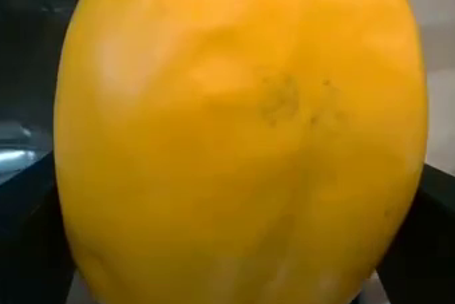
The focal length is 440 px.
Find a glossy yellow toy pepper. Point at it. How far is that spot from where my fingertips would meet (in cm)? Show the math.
Where the fingertips would meet: pixel (231, 167), depth: about 10.9 cm
Glossy yellow toy pepper: pixel (240, 103), depth: about 6.8 cm
Forward = object depth - fingertip depth = 6.8 - 10.9 = -4.1 cm
Right of the fingertips: about -0.3 cm
Down from the fingertips: about -1.7 cm
Straight-line distance = sqrt(forward^2 + right^2 + down^2) = sqrt((-4.1)^2 + (-0.3)^2 + (-1.7)^2) = 4.4 cm
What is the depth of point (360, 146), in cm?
7.4
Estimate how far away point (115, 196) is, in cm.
7.1
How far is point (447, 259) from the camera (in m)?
0.071
